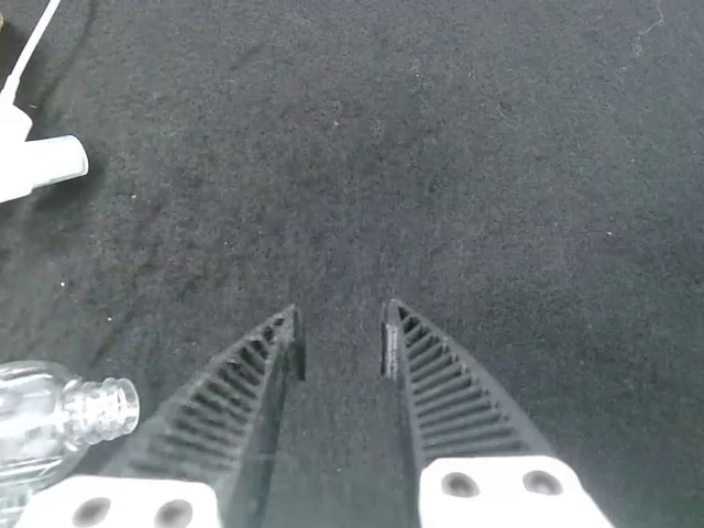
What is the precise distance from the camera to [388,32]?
241 mm

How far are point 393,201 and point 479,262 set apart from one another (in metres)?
0.044

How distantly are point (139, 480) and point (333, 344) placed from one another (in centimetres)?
11.2

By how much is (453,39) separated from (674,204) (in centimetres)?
12.3

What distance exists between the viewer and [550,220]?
0.667ft

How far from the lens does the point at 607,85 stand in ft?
0.740

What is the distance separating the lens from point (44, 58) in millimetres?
244

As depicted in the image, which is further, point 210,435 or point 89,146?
point 89,146

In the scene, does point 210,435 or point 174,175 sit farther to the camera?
point 174,175

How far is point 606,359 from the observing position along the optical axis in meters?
0.183

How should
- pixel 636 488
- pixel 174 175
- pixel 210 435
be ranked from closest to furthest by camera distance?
1. pixel 210 435
2. pixel 636 488
3. pixel 174 175

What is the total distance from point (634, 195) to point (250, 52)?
0.607 feet

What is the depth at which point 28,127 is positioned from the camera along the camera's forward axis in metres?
0.223

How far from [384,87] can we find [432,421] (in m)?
0.173

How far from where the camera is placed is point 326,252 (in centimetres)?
20.2

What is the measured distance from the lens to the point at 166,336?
7.58 inches

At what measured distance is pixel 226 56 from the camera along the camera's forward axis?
240 mm

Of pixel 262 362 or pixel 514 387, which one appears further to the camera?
pixel 514 387

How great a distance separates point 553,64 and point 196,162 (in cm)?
16.9

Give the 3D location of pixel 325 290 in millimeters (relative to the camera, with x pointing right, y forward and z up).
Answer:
(-14, 196, -11)

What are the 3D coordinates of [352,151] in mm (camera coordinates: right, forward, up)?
(-4, 219, 50)

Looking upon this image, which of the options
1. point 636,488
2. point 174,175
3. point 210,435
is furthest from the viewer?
point 174,175

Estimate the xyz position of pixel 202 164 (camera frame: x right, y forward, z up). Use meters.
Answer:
(-0.070, 0.219, 0.044)
